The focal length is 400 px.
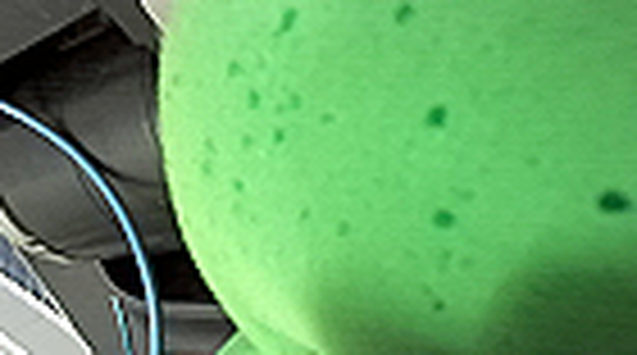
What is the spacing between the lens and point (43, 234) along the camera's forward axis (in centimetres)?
20.0

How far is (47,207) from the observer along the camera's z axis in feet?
0.615

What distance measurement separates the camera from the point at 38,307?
903 mm

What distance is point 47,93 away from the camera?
0.565 ft

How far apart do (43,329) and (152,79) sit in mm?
974

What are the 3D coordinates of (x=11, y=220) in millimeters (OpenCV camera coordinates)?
(-157, 22, 196)

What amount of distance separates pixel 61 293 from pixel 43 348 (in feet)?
2.212

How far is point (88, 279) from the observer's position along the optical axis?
1.040ft

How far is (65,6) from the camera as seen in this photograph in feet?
0.422

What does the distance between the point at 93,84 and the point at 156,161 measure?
45 mm

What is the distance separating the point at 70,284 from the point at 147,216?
0.708 feet

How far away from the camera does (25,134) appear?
0.183 meters

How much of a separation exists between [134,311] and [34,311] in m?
0.805

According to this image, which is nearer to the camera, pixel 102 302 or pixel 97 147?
pixel 97 147

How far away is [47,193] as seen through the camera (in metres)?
0.184

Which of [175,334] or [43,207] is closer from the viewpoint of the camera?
[43,207]

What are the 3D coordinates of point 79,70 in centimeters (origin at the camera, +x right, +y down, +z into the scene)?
(-10.5, -4.7, 16.9)

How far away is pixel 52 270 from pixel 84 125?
0.237 m

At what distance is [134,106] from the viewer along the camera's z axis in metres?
0.156

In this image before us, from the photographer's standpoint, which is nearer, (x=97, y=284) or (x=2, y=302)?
(x=97, y=284)

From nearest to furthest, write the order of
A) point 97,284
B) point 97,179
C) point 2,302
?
point 97,179, point 97,284, point 2,302

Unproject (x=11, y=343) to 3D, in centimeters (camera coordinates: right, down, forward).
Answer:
(-65.7, 35.6, 81.9)

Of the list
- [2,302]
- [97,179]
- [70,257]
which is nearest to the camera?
[97,179]
